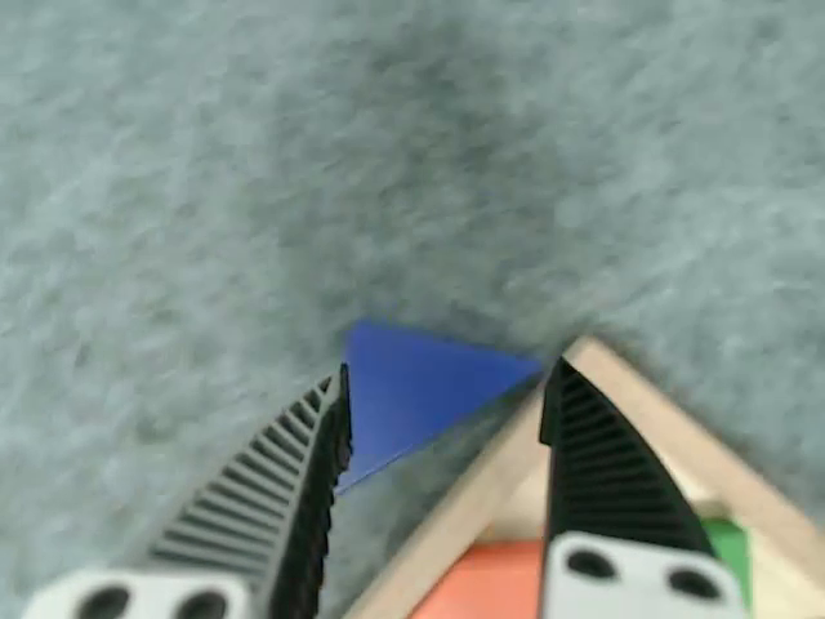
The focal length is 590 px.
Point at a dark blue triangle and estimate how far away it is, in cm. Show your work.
Position in the image: (413, 373)
Edges: (372, 324), (441, 432)
Span in the image = √((441 − 372)² + (432 − 324)²) = 128 px
Actual span ≈ 3.2 cm
Depth = focal length × actual span / span in the image = 590 × 3.2 / 128 = 14.8 cm
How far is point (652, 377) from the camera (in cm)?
14.7
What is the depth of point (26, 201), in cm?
14.2
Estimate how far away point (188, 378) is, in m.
0.142
